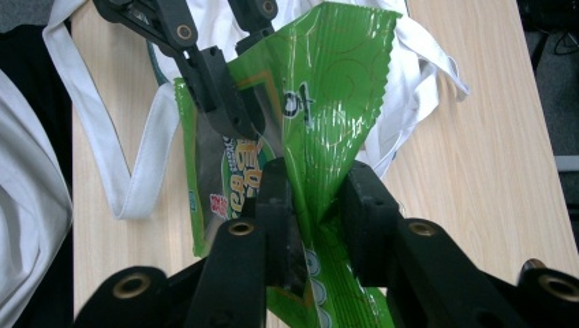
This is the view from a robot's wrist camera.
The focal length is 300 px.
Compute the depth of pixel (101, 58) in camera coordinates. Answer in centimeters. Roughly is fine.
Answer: 30
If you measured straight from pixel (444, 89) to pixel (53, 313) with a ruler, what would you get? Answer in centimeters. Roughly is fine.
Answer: 51
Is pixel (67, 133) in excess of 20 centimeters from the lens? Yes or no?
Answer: yes
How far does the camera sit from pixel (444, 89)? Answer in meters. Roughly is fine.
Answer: 0.39
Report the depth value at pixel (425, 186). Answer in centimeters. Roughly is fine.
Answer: 36
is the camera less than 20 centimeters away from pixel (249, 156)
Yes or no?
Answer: yes
